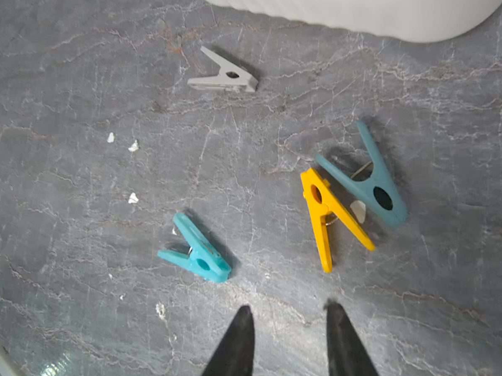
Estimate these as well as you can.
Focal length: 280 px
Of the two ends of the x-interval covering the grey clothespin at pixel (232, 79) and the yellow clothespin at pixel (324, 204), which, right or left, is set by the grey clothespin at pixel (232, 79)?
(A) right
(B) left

(B) left

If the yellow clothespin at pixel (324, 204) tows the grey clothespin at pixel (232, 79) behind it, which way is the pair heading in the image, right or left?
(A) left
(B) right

(B) right

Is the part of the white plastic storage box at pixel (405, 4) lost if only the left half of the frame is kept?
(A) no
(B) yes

(B) yes

